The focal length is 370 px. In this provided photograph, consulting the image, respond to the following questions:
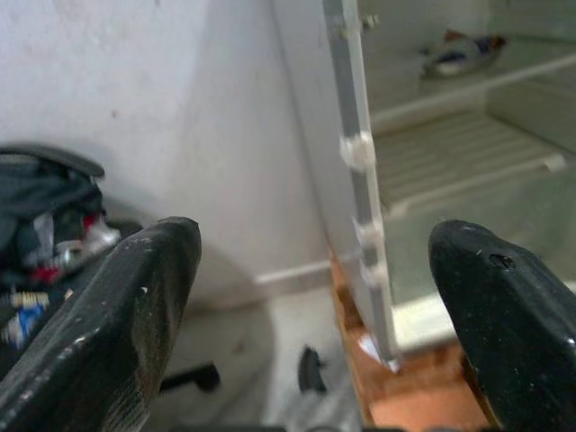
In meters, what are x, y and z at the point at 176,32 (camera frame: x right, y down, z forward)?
(-0.228, -0.376, 0.739)

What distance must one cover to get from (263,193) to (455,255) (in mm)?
865

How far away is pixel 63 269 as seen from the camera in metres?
0.637

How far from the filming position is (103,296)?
6.0 centimetres

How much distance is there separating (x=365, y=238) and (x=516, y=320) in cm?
43.6

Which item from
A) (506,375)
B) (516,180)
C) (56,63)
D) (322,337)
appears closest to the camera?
(506,375)

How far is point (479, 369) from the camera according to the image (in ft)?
0.253

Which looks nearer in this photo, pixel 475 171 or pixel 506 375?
pixel 506 375

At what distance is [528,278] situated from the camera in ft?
0.217

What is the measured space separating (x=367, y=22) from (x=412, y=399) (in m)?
0.710

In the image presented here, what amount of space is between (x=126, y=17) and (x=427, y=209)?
67.6 cm

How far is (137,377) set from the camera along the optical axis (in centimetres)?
6.5

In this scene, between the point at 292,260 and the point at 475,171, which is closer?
the point at 475,171

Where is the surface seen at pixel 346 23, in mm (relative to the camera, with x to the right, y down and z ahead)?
(55, -185, 347)

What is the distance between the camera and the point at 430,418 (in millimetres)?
713

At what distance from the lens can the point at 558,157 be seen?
1.918 feet

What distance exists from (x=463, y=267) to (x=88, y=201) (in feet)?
2.461

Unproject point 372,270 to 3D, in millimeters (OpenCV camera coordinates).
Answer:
(121, 77, 533)

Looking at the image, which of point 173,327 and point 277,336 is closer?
point 173,327

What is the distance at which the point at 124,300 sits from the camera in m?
0.060

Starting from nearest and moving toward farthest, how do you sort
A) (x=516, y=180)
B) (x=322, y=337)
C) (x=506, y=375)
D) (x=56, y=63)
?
(x=506, y=375) → (x=516, y=180) → (x=56, y=63) → (x=322, y=337)

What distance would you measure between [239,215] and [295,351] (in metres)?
0.388

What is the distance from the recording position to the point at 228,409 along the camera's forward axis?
0.880m
